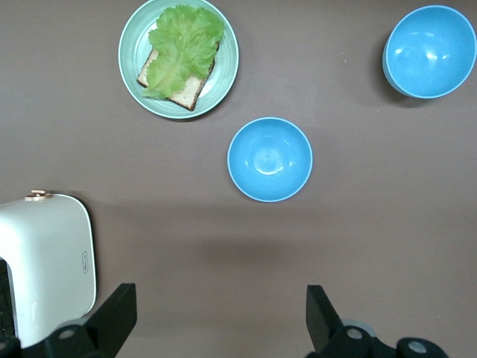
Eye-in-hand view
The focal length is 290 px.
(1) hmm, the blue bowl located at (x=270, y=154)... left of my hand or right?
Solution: right
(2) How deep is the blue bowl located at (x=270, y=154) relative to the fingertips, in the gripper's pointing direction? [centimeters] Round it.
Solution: 35 centimeters
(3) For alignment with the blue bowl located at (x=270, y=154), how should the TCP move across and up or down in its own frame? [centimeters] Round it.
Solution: right 6 centimeters and up 8 centimeters
